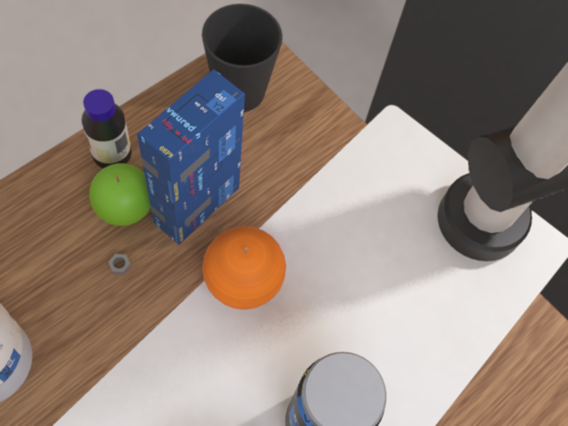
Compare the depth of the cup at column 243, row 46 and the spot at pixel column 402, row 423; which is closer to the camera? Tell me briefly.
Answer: The spot at pixel column 402, row 423, it seems.
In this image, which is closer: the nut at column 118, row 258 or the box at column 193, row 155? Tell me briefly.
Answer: The box is nearer the lens.
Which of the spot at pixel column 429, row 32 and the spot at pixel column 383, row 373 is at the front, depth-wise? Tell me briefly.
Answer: The spot at pixel column 383, row 373 is closer to the camera.
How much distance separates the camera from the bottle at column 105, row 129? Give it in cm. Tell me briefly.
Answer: Roughly 72.8 centimetres.
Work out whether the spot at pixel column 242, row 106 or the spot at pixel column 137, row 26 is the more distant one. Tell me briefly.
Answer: The spot at pixel column 137, row 26.
